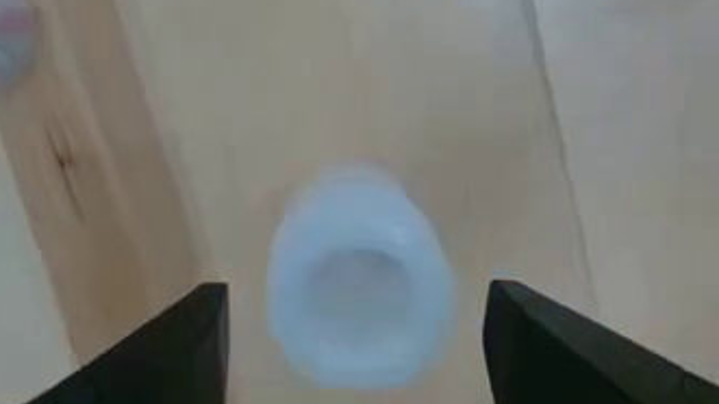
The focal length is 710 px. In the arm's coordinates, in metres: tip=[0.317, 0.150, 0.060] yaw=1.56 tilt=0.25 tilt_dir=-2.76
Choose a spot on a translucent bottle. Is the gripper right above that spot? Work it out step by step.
Translucent bottle: pixel (348, 281)
Spot straight below the gripper: (363, 298)
Offset right in the picture ≈ -0.003 m
Offset up in the picture ≈ 0.003 m
Picture right, in the arm's axes = (cos(yaw), sin(yaw)) = (cos(1.56), sin(1.56)) = (0.011, 1.000)
Picture up, in the arm's axes = (-sin(yaw), cos(yaw)) = (-1.000, 0.011)
Move = offset right · picture right + offset up · picture up = -0.003 · (0.011, 1.000) + 0.003 · (-1.000, 0.011) = (-0.003, -0.003) m
New position = tip + move = (0.317, 0.150) + (-0.003, -0.003) = (0.314, 0.147) m
Length of the move = √((-0.003)² + (-0.003)²) = 0.004 m
Lined up (within 0.02 m)? 0.004 < 0.02, so yes
